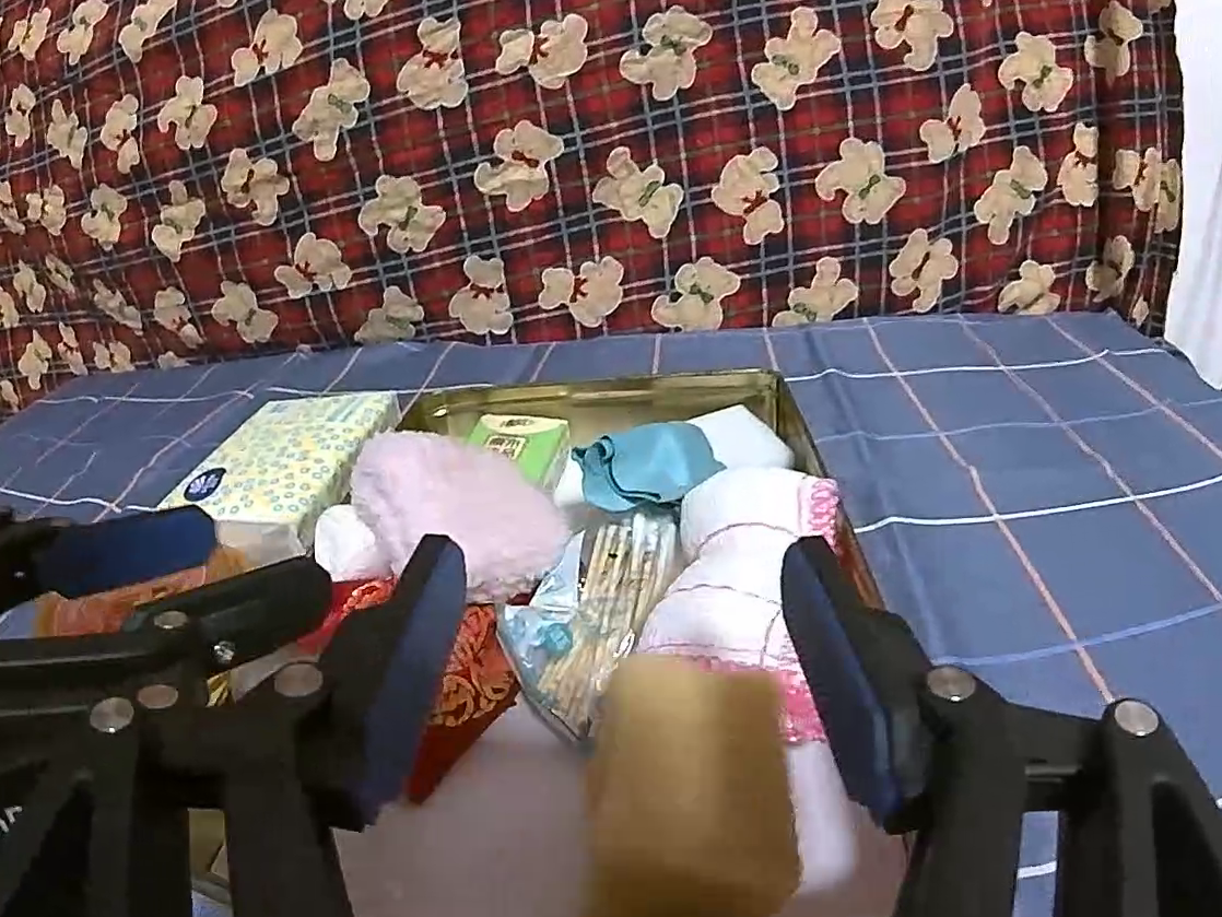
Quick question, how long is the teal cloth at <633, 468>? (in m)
0.054 m.
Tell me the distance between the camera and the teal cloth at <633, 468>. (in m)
0.249 m.
